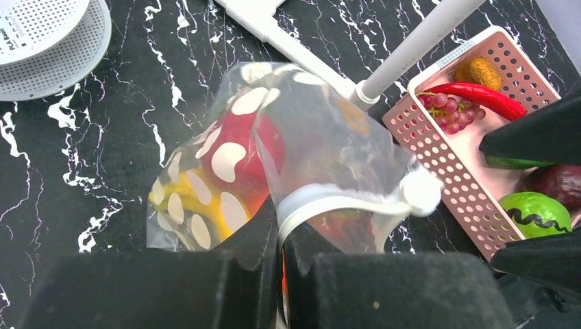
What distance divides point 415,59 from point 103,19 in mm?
372

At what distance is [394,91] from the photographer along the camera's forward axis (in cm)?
44.7

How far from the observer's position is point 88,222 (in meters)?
0.311

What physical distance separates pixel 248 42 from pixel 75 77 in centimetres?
21.7

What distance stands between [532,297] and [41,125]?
2.196 feet

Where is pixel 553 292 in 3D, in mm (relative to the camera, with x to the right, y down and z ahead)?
(386, 180, 422)

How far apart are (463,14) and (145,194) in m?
0.352

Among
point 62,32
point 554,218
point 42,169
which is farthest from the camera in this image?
point 554,218

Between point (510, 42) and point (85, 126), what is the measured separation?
0.564 meters

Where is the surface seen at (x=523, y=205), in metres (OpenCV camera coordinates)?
(0.300, 0.048, 0.368)

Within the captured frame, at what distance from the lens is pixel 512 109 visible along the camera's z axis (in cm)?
41.7

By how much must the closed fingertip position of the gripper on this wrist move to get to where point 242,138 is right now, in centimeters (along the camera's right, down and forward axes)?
(-2.1, -3.4, 1.4)

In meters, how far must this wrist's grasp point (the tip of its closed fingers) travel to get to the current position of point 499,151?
0.138

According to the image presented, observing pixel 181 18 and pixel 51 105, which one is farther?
pixel 181 18

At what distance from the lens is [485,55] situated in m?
0.438

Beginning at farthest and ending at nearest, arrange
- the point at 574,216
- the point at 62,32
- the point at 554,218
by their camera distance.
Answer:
the point at 574,216 → the point at 554,218 → the point at 62,32

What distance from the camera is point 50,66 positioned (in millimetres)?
321

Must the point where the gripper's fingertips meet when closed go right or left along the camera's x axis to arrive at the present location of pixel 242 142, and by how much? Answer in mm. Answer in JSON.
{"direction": "left", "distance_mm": 21}

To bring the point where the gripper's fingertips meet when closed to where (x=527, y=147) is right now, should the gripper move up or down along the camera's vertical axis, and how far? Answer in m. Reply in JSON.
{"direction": "up", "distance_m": 0.029}

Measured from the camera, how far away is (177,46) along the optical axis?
15.16 inches

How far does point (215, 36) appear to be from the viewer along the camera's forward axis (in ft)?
1.316

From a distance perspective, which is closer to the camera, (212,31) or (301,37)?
(212,31)

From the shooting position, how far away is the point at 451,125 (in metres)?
0.413

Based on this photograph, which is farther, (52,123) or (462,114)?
(462,114)

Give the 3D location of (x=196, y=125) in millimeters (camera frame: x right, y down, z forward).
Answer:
(-109, -51, 365)

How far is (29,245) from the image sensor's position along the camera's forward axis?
294mm

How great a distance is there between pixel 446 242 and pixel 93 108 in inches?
18.93
